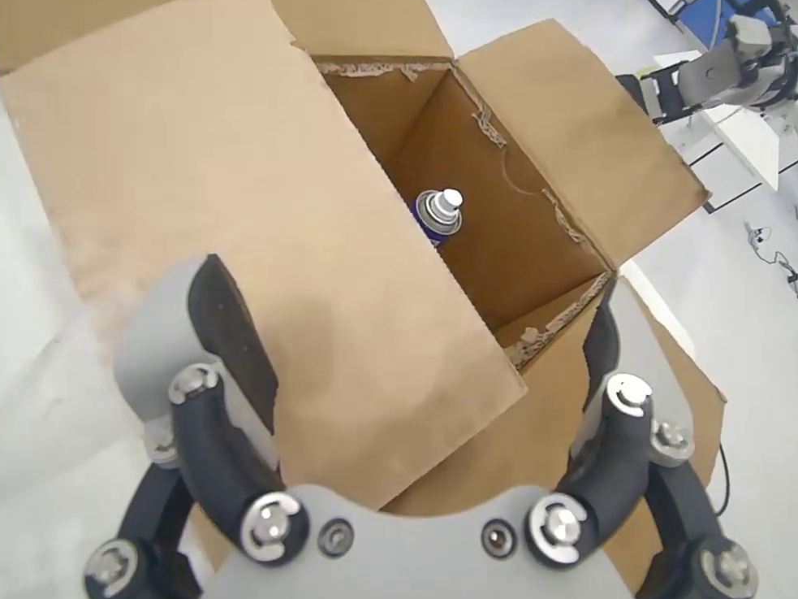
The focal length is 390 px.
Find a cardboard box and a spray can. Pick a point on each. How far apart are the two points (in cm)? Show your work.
Cardboard box: pixel (569, 183), depth ≈ 32.3 cm
Spray can: pixel (436, 210), depth ≈ 31.3 cm
Gap in the image plane ≈ 11.4 cm
Depth gap = 32.3 - 31.3 = 1.0 cm
Straight-line distance = √(gap in the image plane² + depth gap²) = √(11.4² + 1.0²) = 11.4 cm
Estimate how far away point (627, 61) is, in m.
3.237
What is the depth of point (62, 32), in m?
0.166
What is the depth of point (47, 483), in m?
0.214
